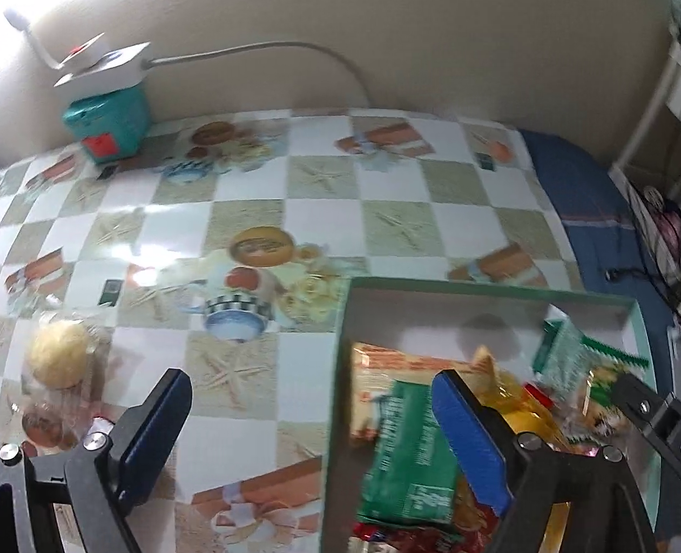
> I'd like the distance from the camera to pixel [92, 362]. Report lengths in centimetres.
18.8cm
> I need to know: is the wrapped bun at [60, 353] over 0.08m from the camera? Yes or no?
yes
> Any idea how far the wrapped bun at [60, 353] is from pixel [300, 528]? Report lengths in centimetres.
20.1cm
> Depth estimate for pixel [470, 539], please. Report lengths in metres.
0.126m
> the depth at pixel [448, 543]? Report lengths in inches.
5.0in
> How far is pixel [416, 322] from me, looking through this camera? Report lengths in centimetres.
23.5cm
